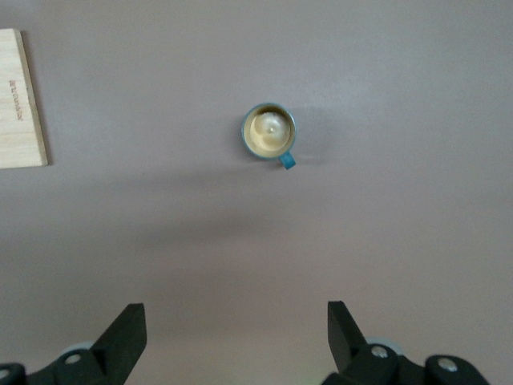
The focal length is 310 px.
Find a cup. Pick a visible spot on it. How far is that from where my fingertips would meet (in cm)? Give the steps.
Where the fingertips would meet: at (238, 306), depth ≈ 16.4 cm
Cup: at (268, 124), depth ≈ 55.6 cm
Ahead = object depth - fingertip depth = 55.6 - 16.4 = 39.2 cm
Right of the fingertips ≈ 2.8 cm
Down from the fingertips ≈ -18.3 cm
Straight-line distance = √(ahead² + right² + down²) = √(39.2² + 2.8² + (-18.3)²) = 43.4 cm
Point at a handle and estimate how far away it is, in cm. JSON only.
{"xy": [287, 160], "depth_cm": 53.4}
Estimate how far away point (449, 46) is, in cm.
51.3
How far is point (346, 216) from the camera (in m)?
0.58
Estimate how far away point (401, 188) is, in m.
0.56
